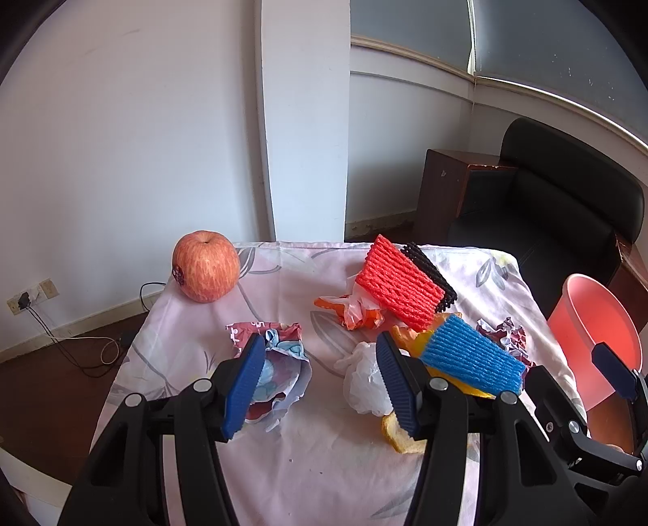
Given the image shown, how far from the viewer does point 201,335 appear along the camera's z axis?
23.5 centimetres

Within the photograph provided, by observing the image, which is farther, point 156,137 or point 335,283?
point 156,137

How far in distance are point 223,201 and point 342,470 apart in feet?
2.780

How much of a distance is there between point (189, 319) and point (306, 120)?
2.121 ft

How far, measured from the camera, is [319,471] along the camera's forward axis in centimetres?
14.2

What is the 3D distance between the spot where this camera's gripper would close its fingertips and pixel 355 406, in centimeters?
7.9

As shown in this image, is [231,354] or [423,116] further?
[423,116]

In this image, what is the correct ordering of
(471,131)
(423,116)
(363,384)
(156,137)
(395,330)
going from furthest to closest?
(471,131) → (423,116) → (156,137) → (395,330) → (363,384)

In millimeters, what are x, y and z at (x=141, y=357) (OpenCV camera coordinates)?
(-189, 87, 199)

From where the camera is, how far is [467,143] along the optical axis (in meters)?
1.240

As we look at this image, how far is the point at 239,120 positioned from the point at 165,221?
16.70 inches

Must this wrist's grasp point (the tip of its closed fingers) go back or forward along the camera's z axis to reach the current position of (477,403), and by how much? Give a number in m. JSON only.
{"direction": "back", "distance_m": 0.062}

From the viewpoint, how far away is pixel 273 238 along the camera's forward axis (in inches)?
34.18

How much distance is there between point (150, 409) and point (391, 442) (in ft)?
0.517

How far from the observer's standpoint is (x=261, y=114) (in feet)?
1.953

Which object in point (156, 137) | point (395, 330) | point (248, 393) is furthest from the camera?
point (156, 137)

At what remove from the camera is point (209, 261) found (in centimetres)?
24.2

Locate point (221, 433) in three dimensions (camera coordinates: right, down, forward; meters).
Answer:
(-0.031, 0.049, 0.061)

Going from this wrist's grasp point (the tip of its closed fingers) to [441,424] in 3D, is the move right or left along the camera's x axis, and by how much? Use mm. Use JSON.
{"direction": "right", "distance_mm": 35}

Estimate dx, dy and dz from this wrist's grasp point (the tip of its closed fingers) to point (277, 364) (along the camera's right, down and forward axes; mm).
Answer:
(-38, 43, 73)

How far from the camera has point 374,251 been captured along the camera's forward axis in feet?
0.757

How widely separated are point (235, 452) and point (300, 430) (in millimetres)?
56

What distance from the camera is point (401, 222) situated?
136.1 centimetres

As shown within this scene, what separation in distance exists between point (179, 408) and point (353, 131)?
113.0 centimetres

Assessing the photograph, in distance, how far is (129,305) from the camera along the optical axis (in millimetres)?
827

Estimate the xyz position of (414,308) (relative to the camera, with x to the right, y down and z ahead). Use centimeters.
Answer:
(8.4, 3.2, 21.8)

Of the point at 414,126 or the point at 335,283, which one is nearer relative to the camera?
the point at 335,283
